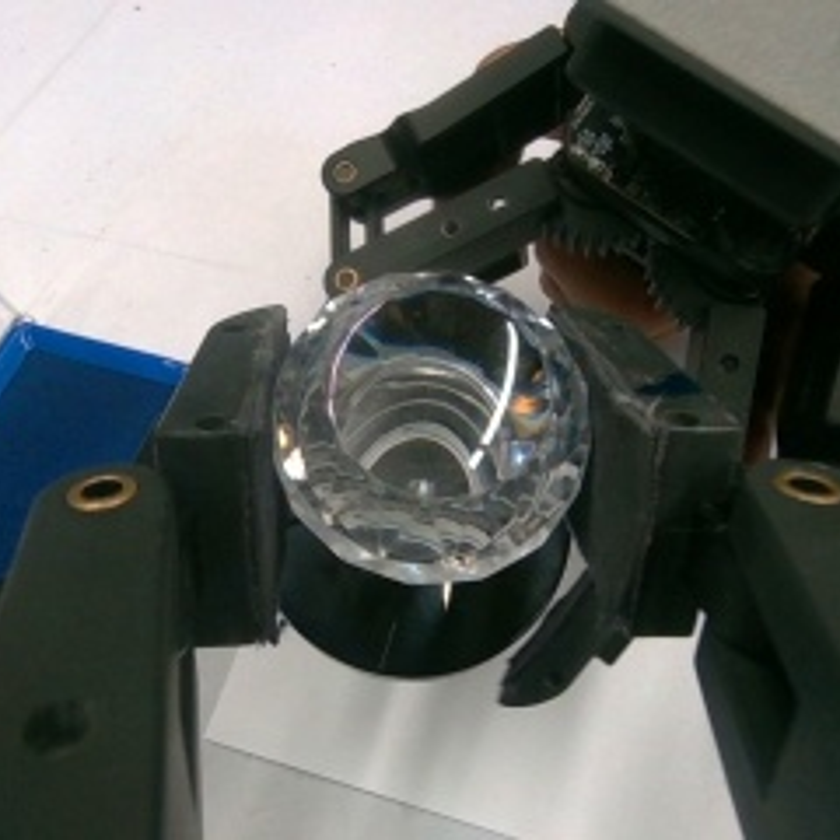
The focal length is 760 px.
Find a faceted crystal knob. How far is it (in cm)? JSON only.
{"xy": [432, 411], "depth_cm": 10.1}
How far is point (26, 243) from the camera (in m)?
0.292
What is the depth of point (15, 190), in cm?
30.8
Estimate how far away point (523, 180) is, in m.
0.152
